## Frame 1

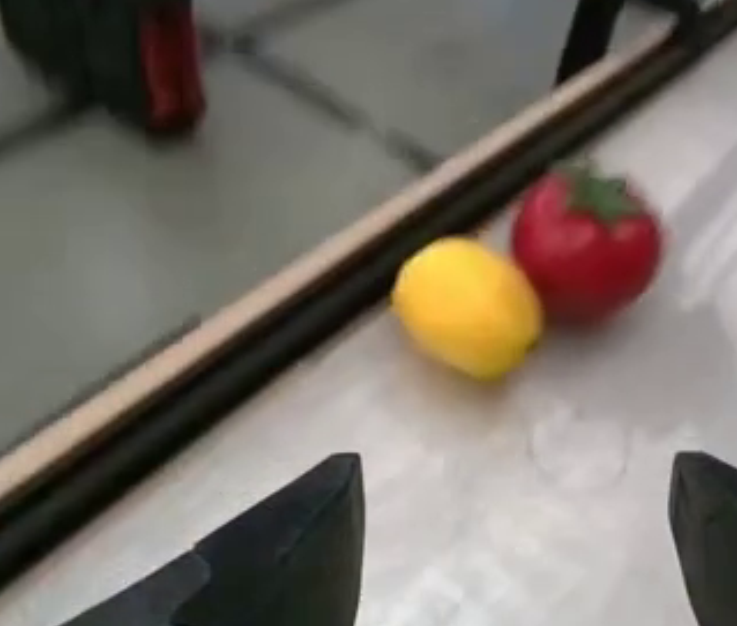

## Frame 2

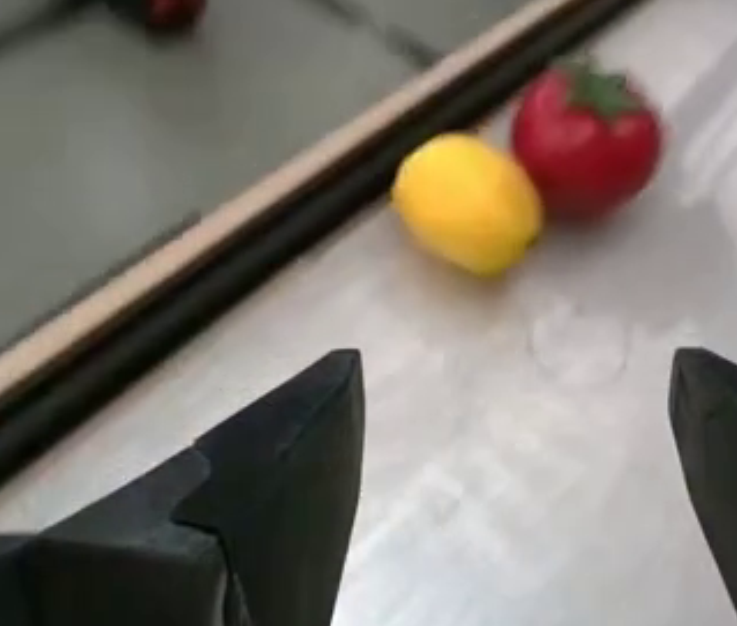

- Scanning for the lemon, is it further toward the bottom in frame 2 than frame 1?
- no
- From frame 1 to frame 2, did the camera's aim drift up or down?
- down
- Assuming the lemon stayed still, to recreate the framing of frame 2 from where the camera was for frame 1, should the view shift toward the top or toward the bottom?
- toward the bottom
